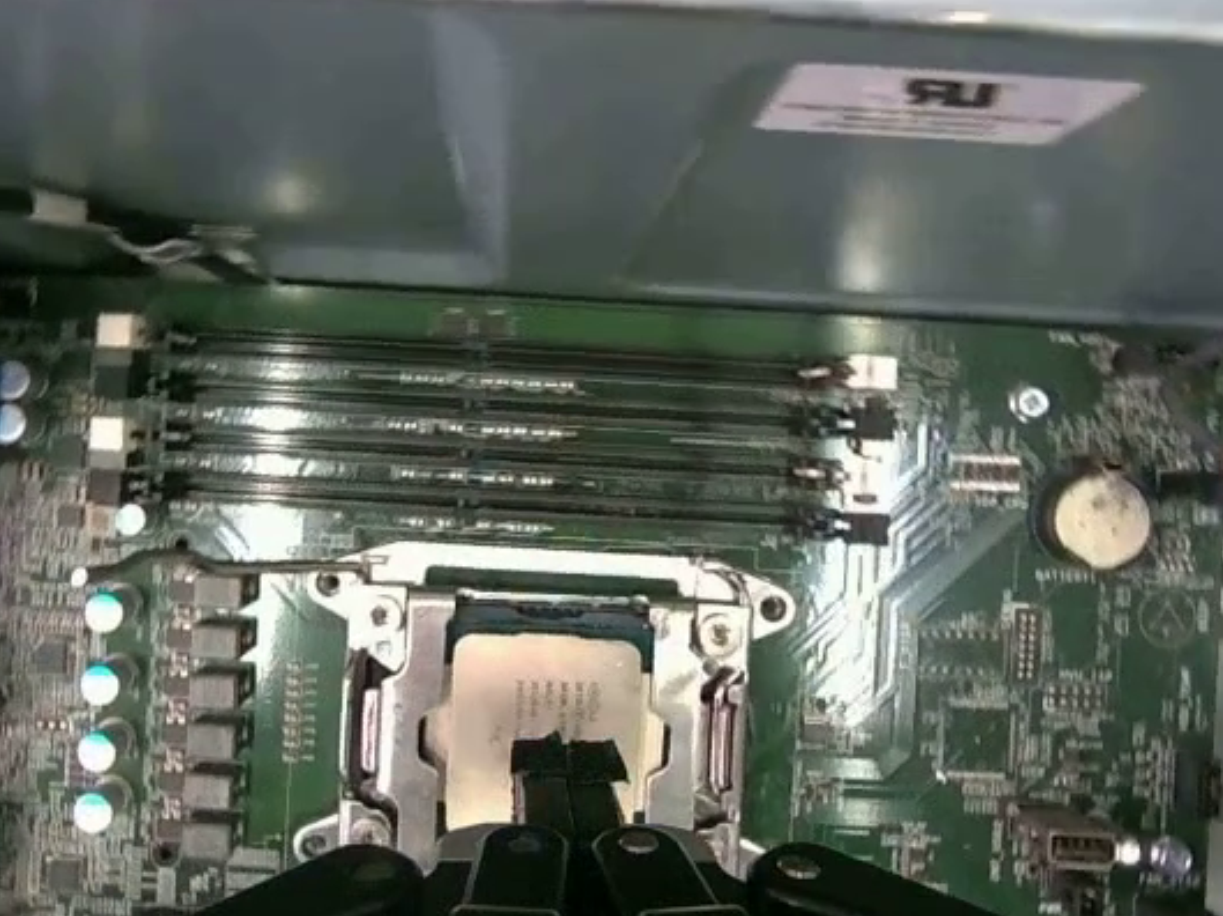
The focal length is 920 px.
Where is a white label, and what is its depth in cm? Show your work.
Position in the image: (955, 105)
Edges: (772, 94), (1104, 114)
Size in pixels = √((1104 - 772)² + (114 - 94)²) = 333 px
Real size ≈ 3.2 cm
Distance = focal length × real size / size in pixels = 920 × 3.2 / 333 = 8.8 cm
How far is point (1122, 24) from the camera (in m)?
0.070
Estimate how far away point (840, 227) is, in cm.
13.4
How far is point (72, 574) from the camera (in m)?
0.198
